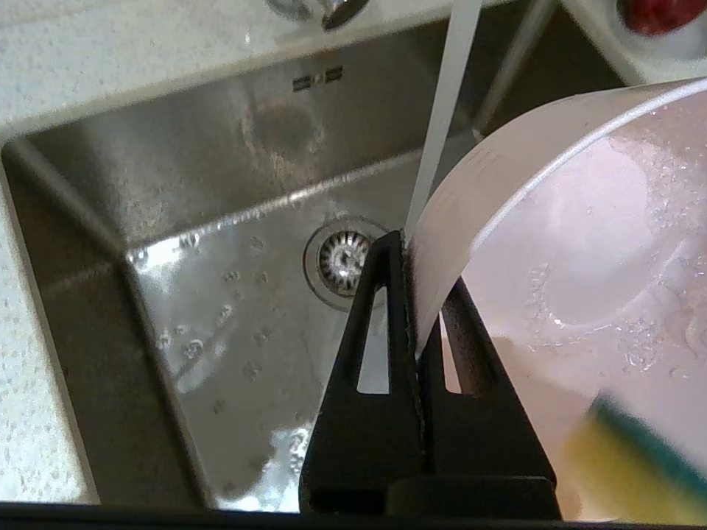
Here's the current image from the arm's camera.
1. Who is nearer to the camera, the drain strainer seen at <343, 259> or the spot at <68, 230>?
The spot at <68, 230>
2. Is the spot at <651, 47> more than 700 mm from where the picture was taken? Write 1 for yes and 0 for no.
0
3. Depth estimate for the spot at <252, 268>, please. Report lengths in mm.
550 mm
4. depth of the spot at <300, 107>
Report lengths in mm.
454 mm
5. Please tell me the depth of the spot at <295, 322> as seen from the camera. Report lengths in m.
0.533 m
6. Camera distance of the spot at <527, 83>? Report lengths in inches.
21.0 in
